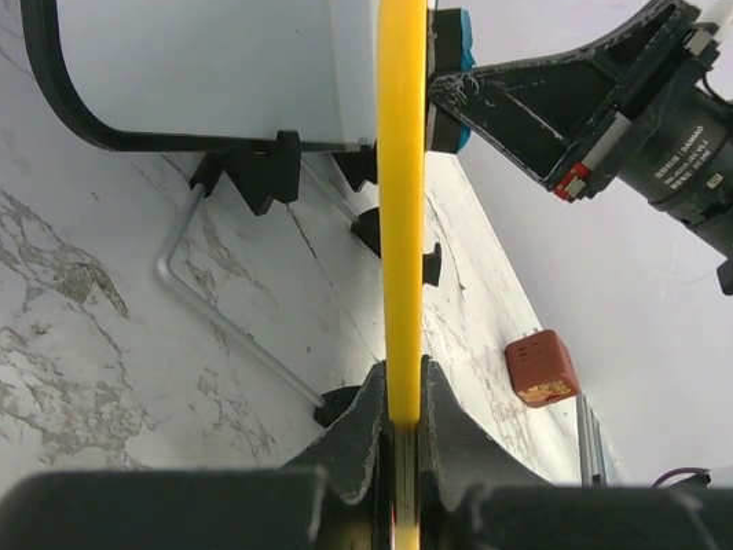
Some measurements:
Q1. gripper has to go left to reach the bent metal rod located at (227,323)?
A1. Yes.

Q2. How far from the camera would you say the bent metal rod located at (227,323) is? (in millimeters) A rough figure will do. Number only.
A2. 219

